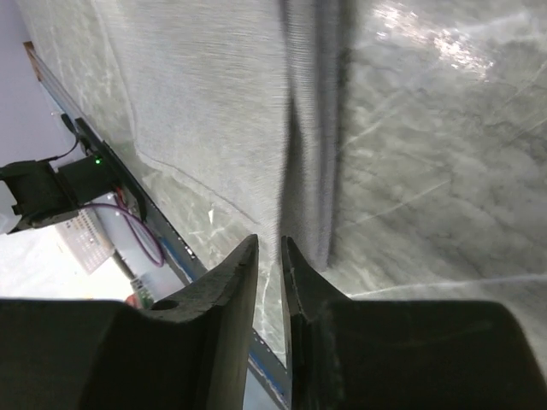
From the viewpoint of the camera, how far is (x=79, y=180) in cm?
47.3

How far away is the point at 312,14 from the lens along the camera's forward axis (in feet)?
0.392

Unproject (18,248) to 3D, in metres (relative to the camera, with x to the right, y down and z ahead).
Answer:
(-1.882, 0.323, 2.389)

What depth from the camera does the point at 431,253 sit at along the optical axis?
5.63 inches

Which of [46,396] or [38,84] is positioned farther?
[38,84]

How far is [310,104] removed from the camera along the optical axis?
0.140 metres

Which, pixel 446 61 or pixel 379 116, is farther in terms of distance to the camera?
pixel 379 116

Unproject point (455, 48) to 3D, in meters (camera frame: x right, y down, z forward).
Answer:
(0.053, -0.047, 0.101)

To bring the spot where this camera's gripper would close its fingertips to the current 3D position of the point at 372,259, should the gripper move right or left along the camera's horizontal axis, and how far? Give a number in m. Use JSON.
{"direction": "right", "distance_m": 0.053}

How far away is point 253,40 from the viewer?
15.4 cm

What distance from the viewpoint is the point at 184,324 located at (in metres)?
0.043

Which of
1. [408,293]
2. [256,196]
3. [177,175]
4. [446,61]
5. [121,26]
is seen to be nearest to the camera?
[446,61]

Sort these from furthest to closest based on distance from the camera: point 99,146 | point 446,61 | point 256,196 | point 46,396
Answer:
point 99,146
point 256,196
point 446,61
point 46,396

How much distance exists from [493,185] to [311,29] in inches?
3.31

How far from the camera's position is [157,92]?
0.874ft

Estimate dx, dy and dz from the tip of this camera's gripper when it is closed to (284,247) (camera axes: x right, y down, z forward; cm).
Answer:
(0.7, -0.2, -2.1)

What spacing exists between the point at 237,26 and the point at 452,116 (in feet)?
0.348

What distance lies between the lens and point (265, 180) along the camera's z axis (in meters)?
0.201

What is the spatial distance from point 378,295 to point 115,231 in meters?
0.790

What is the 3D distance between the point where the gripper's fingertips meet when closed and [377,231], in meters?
0.053

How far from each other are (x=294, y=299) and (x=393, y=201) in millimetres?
83

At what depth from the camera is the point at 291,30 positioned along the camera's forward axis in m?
0.126

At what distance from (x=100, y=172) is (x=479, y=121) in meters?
0.505

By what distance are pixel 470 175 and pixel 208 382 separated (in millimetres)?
105

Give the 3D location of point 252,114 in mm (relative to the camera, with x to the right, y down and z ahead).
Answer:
(-15, -48, 181)

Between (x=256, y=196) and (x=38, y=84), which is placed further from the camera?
(x=38, y=84)

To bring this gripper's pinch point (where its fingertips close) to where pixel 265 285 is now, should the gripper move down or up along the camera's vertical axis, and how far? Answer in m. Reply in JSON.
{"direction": "down", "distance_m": 0.053}
